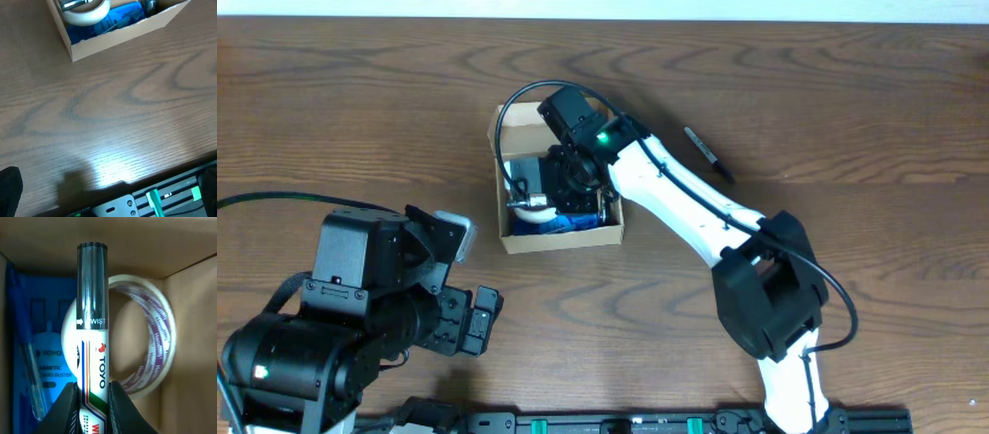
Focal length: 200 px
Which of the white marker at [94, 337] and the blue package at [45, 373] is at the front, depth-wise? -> The white marker.
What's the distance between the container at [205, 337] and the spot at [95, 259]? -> 9.0 centimeters.
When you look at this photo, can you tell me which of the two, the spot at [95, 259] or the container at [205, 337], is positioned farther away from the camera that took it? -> The container at [205, 337].
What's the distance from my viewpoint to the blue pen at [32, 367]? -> 13.6 centimeters.
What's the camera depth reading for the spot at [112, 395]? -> 8.0 centimeters.
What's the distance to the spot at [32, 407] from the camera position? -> 13.9 centimeters.
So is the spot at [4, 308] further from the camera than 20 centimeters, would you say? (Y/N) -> N.
